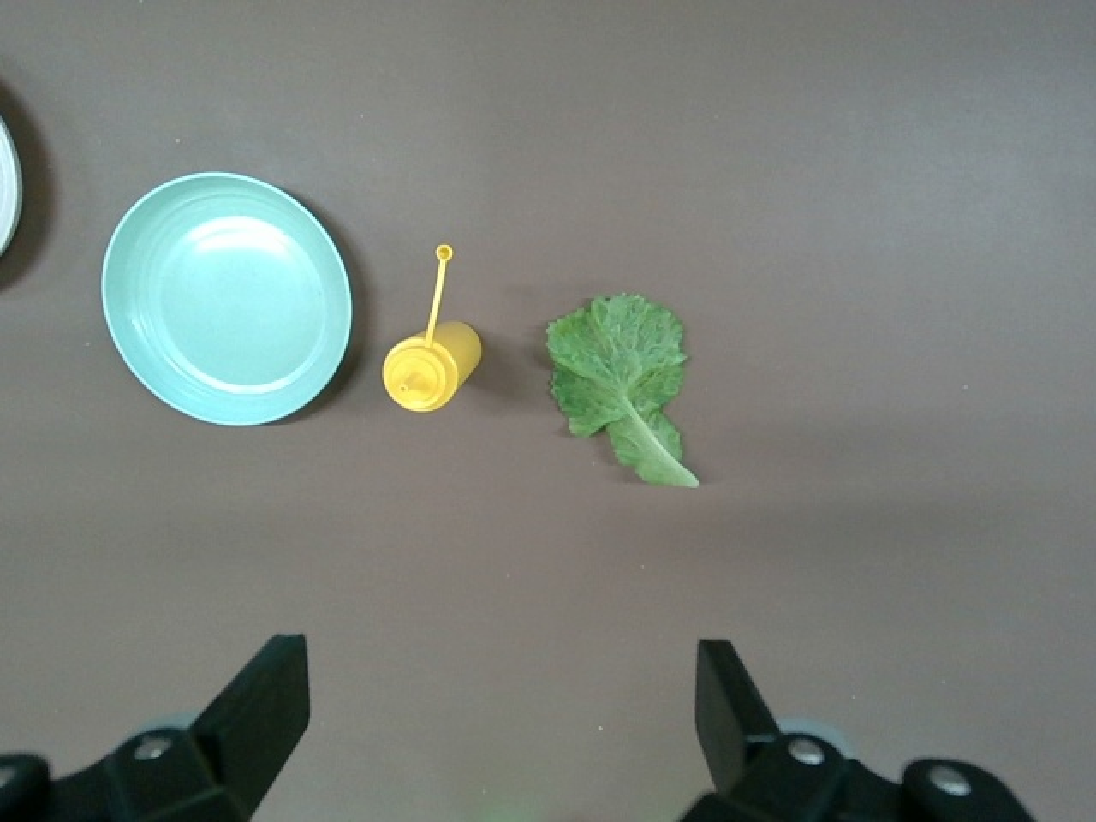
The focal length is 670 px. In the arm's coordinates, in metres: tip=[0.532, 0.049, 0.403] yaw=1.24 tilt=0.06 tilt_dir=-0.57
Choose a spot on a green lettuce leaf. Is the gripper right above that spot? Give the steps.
Green lettuce leaf: pixel (619, 355)
Going straight down, the gripper lands at: (542, 399)
Offset right in the picture ≈ 0.063 m
Offset up in the picture ≈ 0.039 m
Picture right, in the arm's axes = (cos(yaw), sin(yaw)) = (cos(1.24), sin(1.24)) = (0.325, 0.946)
Picture up, in the arm's axes = (-sin(yaw), cos(yaw)) = (-0.946, 0.325)
Move = offset right × picture right + offset up × picture up = 0.063 × (0.325, 0.946) + 0.039 × (-0.946, 0.325) = (-0.016, 0.072) m
Target = tip + move = (0.532, 0.049) + (-0.016, 0.072) = (0.516, 0.121) m
Length of the move = √((-0.016)² + 0.072²) = 0.074 m
Lined up (within 0.02 m)? 0.074 ≥ 0.02, so no
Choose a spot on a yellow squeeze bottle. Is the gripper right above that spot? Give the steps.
Yellow squeeze bottle: pixel (432, 363)
Going straight down, the gripper lands at: (542, 399)
Offset right in the picture ≈ -0.064 m
Offset up in the picture ≈ 0.047 m
Picture right, in the arm's axes = (cos(yaw), sin(yaw)) = (cos(1.24), sin(1.24)) = (0.325, 0.946)
Picture up, in the arm's axes = (-sin(yaw), cos(yaw)) = (-0.946, 0.325)
Move = offset right × picture right + offset up × picture up = -0.064 × (0.325, 0.946) + 0.047 × (-0.946, 0.325) = (-0.065, -0.045) m
Target = tip + move = (0.532, 0.049) + (-0.065, -0.045) = (0.467, 0.004) m
Length of the move = √((-0.065)² + (-0.045)²) = 0.079 m
Lined up (within 0.02 m)? 0.079 ≥ 0.02, so no
